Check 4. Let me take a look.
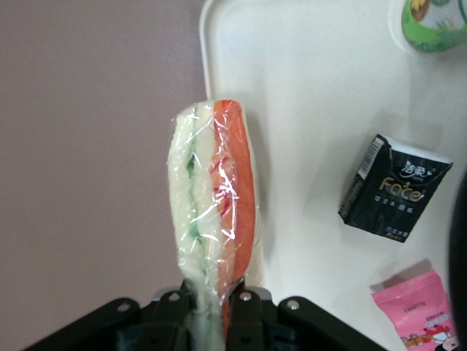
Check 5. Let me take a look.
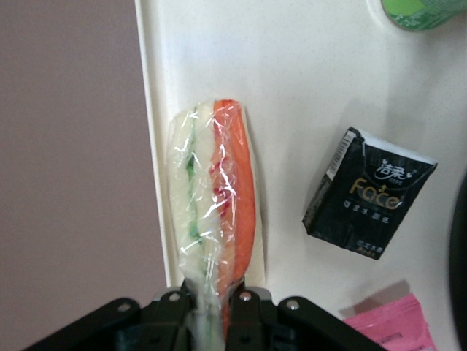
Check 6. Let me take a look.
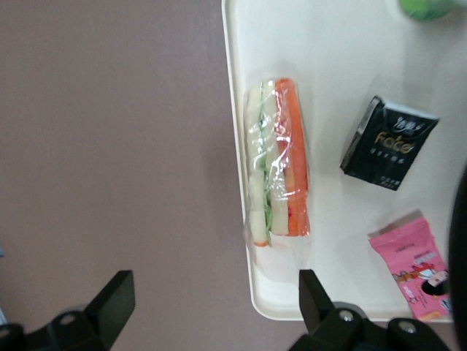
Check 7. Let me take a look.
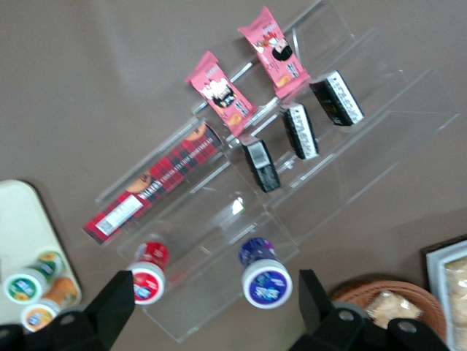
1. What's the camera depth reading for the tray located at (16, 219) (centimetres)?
~50.4 cm
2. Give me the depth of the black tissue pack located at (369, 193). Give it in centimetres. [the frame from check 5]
~16.9 cm
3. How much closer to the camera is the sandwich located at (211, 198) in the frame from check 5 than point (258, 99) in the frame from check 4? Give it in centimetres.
7.2 cm
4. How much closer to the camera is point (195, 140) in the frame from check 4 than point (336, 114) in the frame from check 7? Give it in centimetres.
22.1 cm
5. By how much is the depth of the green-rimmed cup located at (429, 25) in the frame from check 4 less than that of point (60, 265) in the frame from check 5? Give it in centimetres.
4.7 cm
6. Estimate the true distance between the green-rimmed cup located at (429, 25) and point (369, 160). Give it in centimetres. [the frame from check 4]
~9.4 cm
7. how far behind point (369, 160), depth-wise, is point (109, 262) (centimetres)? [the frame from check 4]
~6.9 cm
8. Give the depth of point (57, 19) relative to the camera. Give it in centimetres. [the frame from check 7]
~44.3 cm
